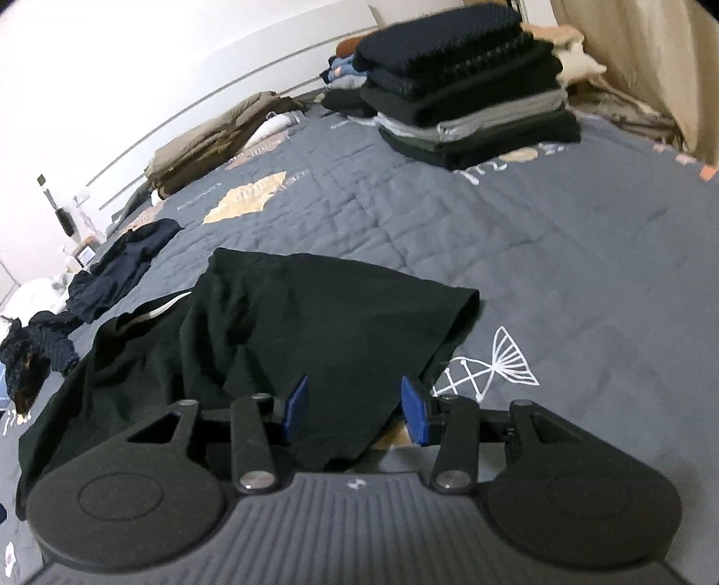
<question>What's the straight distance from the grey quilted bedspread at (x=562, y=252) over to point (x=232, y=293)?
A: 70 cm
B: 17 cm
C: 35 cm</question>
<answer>C</answer>
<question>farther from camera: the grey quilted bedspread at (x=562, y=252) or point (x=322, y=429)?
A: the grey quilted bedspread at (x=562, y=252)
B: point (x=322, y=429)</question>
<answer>A</answer>
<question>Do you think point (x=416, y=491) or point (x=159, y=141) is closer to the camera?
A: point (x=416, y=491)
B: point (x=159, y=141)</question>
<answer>A</answer>
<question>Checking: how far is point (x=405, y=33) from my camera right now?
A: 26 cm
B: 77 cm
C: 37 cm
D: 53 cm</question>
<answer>C</answer>
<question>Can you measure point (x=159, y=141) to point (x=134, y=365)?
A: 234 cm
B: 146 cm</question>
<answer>B</answer>
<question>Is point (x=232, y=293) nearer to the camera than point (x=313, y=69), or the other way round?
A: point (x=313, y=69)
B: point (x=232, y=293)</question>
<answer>B</answer>
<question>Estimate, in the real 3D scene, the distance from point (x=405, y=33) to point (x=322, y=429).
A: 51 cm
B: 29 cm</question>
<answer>A</answer>
